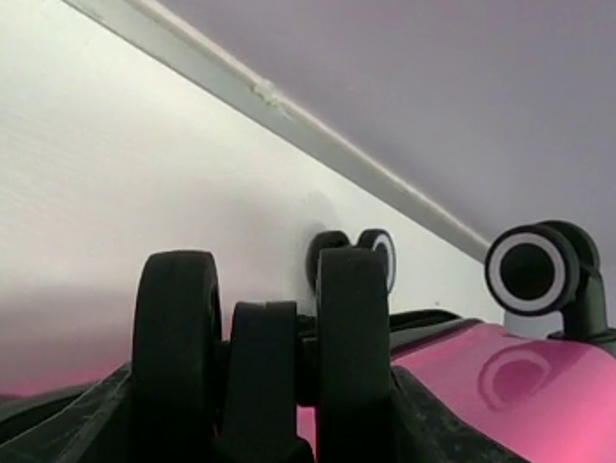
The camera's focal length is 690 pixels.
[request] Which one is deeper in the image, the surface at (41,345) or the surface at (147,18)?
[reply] surface at (147,18)
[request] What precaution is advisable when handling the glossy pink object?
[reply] It should be held securely without scraping its polished surface against the wall or hard edges.
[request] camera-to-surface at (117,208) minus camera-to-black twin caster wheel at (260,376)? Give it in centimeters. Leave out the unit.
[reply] 26.0
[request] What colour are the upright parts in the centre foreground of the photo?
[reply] The upright parts in the centre foreground are black.
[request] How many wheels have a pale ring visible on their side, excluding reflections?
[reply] Two wheels.
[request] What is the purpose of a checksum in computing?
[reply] A checksum is used to detect errors in data that has been stored or transmitted.
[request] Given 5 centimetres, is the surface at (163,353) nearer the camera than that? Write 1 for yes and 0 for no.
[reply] 0
